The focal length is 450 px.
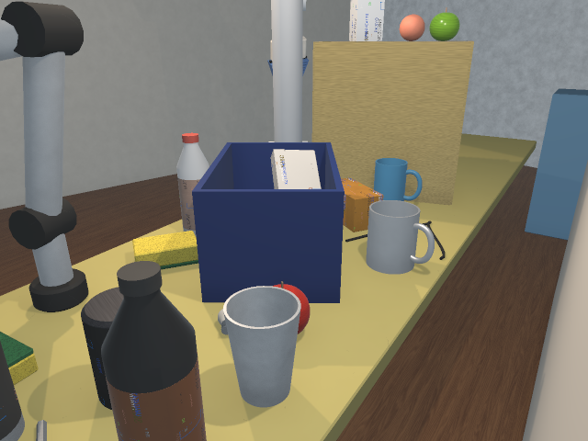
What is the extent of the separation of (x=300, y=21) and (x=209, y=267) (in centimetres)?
54.7

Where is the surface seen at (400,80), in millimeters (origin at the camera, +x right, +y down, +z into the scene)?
(228, -301, 964)

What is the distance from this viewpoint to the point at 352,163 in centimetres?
106.3

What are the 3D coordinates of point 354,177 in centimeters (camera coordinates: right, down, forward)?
(14.4, -10.2, 107.4)

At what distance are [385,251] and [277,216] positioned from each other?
0.211 m

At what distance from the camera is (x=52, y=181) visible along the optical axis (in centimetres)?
57.5

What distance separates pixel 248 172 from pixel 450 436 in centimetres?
87.3

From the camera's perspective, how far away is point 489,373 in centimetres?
138.5

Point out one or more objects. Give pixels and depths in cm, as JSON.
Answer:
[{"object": "ball", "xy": [412, 28], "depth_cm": 99.8}, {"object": "cup", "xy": [263, 345], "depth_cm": 42.5}, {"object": "box", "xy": [295, 169], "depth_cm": 70.9}, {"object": "sponge", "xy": [167, 249], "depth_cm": 73.8}]

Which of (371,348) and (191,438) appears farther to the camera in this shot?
(371,348)

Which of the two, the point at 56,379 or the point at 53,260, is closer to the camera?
the point at 56,379

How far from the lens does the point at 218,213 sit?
59.9 centimetres

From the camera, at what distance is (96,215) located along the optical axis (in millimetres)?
2646

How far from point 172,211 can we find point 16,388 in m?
2.258

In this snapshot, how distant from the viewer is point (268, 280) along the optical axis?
637mm

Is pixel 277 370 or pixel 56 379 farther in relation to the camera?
pixel 56 379

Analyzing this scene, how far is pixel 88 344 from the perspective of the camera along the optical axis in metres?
0.438

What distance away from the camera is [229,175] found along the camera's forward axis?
2.729 feet
